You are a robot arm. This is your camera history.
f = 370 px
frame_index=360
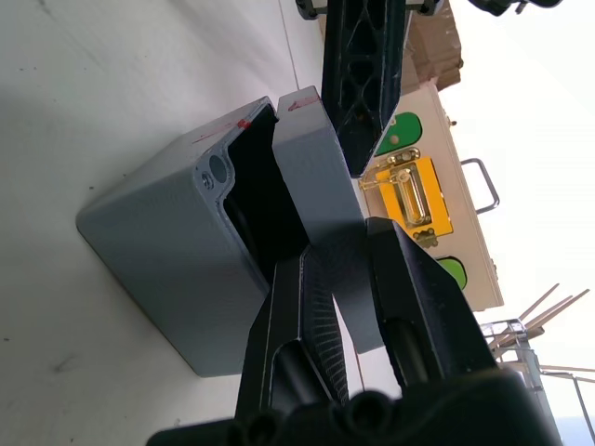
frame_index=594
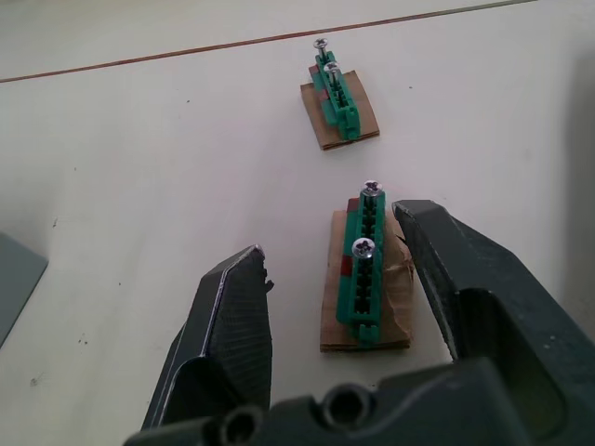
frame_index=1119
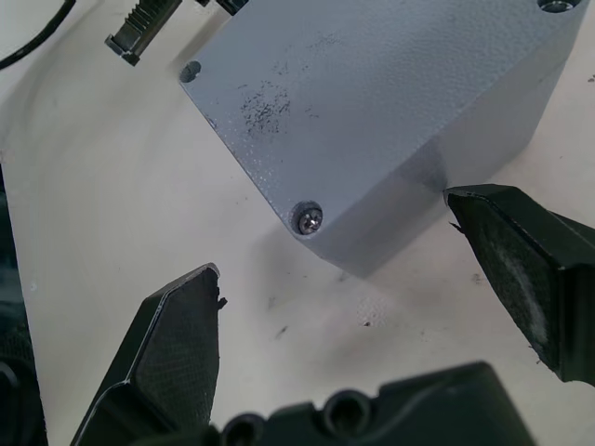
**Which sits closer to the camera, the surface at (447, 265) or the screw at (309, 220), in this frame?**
the screw at (309, 220)

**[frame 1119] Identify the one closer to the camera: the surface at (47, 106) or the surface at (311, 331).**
the surface at (311, 331)

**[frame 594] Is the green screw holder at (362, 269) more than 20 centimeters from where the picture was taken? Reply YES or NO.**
NO

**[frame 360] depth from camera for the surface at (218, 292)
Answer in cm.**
10.0 centimeters

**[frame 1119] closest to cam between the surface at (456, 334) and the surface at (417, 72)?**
the surface at (417, 72)

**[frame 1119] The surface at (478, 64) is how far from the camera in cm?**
7.4 centimeters

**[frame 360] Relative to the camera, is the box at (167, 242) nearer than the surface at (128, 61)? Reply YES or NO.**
YES

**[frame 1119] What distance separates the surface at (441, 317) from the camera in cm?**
10.7 centimeters

